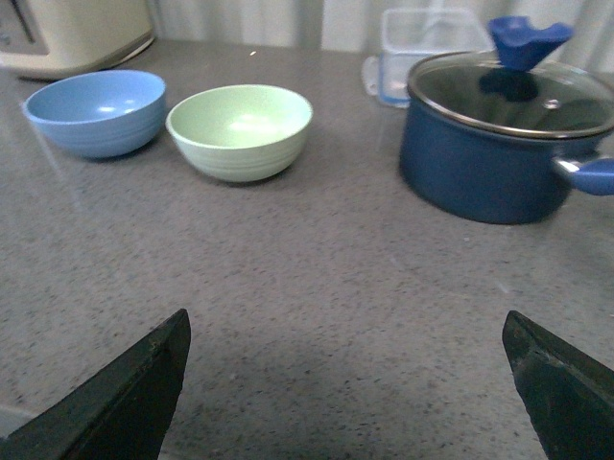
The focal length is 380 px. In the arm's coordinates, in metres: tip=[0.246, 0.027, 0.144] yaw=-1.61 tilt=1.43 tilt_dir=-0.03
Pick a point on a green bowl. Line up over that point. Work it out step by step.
Green bowl: pixel (241, 130)
Where the gripper would land: below the image
Gap right in the image ≈ -0.084 m
Gap up in the image ≈ 0.324 m
Image right, in the arm's axes = (cos(yaw), sin(yaw)) = (cos(-1.61), sin(-1.61)) = (-0.039, -0.999)
Image up, in the arm's axes = (-sin(yaw), cos(yaw)) = (0.999, -0.039)
Move = gap right × image right + gap up × image up = -0.084 × (-0.039, -0.999) + 0.324 × (0.999, -0.039) = (0.327, 0.071) m
Target = tip + move = (0.246, 0.027) + (0.327, 0.071) = (0.573, 0.098) m
Length of the move = √(0.327² + 0.071²) = 0.335 m
Already lined up (within 0.02 m)? 0.335 ≥ 0.02, so no
